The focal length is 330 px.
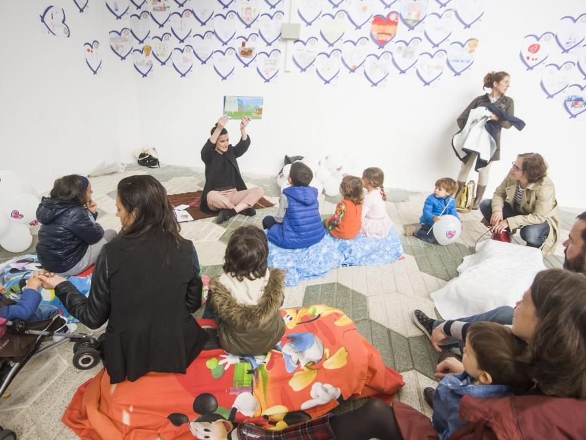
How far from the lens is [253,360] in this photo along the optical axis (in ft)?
5.67

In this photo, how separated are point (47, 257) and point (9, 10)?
10.1ft

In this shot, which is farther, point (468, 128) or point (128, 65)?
point (128, 65)

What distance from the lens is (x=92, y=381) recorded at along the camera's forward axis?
171cm

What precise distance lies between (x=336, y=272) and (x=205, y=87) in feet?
12.7

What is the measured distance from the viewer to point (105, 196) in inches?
172

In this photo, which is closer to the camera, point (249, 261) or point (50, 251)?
point (249, 261)

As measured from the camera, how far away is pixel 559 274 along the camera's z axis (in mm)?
1126

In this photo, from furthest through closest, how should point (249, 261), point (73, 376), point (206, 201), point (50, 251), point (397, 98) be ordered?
point (397, 98) > point (206, 201) > point (50, 251) > point (73, 376) > point (249, 261)

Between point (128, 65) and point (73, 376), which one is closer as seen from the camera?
point (73, 376)

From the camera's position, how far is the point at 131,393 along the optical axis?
1.54m

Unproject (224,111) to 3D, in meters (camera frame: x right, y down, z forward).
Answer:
(-1.01, -1.59, 4.87)

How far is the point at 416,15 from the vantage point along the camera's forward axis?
452 cm

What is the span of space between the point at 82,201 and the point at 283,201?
163cm

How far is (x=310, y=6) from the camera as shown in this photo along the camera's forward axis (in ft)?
15.2

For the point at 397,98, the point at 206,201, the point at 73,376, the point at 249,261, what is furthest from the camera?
the point at 397,98

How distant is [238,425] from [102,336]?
1.05m

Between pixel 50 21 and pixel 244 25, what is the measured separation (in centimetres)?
246

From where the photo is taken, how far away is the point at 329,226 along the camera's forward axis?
141 inches

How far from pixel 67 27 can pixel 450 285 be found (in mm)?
5404

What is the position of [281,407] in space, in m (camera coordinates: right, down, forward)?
(-0.06, 0.90, 1.62)

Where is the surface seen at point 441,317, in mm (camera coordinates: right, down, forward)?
(1129, 745, 2608)

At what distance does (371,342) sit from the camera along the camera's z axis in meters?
2.30
